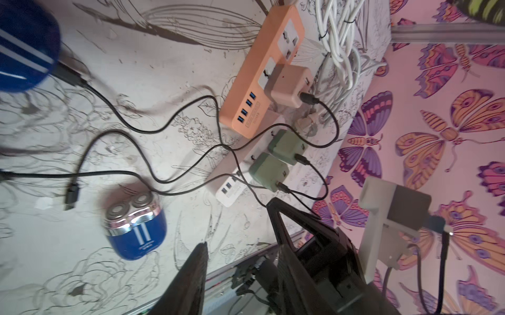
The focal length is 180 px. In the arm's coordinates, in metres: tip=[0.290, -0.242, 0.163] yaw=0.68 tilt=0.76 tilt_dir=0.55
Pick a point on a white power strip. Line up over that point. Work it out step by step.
White power strip: at (227, 188)
Where the gripper would land: (145, 146)
Error right in the image ≈ 0.078 m
Error up in the image ≈ -0.081 m
Image right, in the arm's axes = (cos(yaw), sin(yaw)) = (cos(0.68), sin(0.68)) = (0.778, 0.629)
Image up, in the arm's axes = (-sin(yaw), cos(yaw)) = (-0.629, 0.778)
Move = error right × image right + error up × image up = 0.078 × (0.778, 0.629) + (-0.081) × (-0.629, 0.778) = (0.112, -0.014) m
Goal = tip + move = (0.290, -0.242) + (0.112, -0.014) = (0.402, -0.256) m
Distance to move = √(0.112² + (-0.014)²) = 0.113 m
Lined up before moving (within 0.02 m)? 0.113 ≥ 0.02, so no
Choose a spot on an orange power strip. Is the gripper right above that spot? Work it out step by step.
Orange power strip: at (281, 34)
Where the gripper would land: (145, 146)
Error right in the image ≈ 0.174 m
Error up in the image ≈ 0.096 m
Image right, in the arm's axes = (cos(yaw), sin(yaw)) = (cos(0.68), sin(0.68)) = (0.778, 0.629)
Image up, in the arm's axes = (-sin(yaw), cos(yaw)) = (-0.629, 0.778)
Move = error right × image right + error up × image up = 0.174 × (0.778, 0.629) + 0.096 × (-0.629, 0.778) = (0.075, 0.184) m
Goal = tip + move = (0.290, -0.242) + (0.075, 0.184) = (0.365, -0.058) m
Distance to move = √(0.075² + 0.184²) = 0.199 m
Lined up (within 0.02 m)? 0.199 ≥ 0.02, so no
